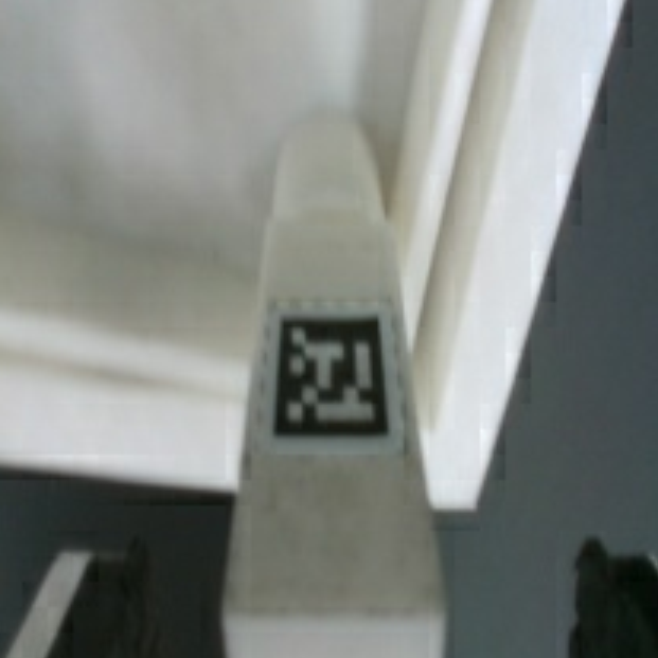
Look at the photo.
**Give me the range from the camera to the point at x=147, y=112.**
roughly 14.4 centimeters

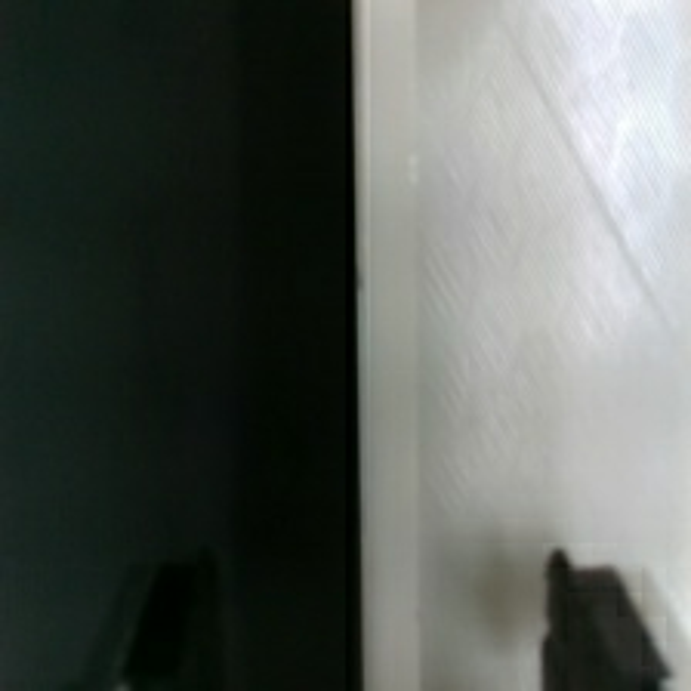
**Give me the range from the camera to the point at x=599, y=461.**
roughly 9.7 centimeters

